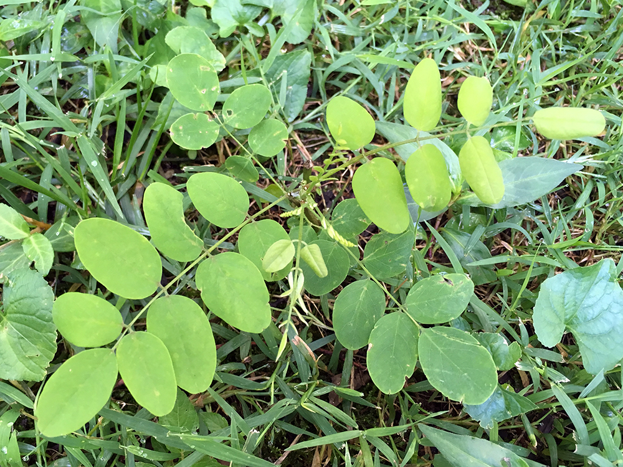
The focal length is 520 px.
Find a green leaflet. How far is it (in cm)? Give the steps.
Pixel: (184, 340)
Edge pixels: (167, 297), (205, 388)
Apparent span = √((205 - 167)² + (388 - 297)²) = 99 px
Physical span ≈ 3.3 cm
Distance from the camera = focal length · physical span / apparent span = 520 · 3.3 / 99 = 17.3 cm
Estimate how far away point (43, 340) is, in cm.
21.1
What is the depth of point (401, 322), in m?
0.200
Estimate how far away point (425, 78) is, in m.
0.181
